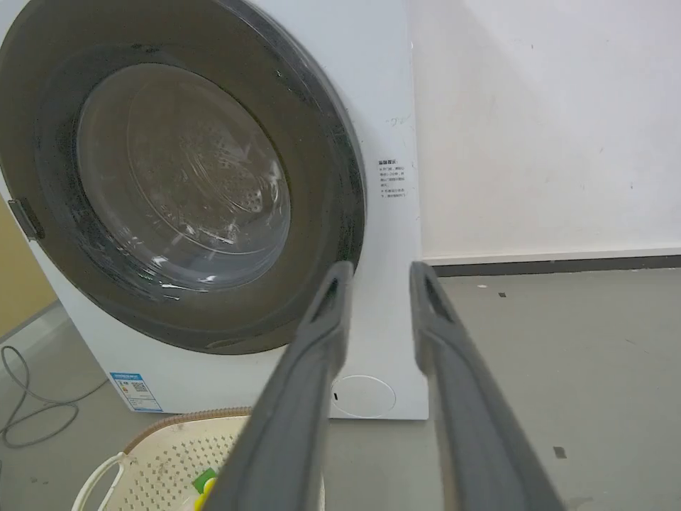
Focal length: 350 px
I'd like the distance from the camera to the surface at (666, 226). around 84.3 cm
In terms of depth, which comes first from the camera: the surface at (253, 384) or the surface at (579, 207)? the surface at (253, 384)
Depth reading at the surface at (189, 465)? around 57.8 cm
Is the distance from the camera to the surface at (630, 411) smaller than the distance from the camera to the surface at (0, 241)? yes
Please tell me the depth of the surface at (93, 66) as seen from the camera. around 41.9 cm
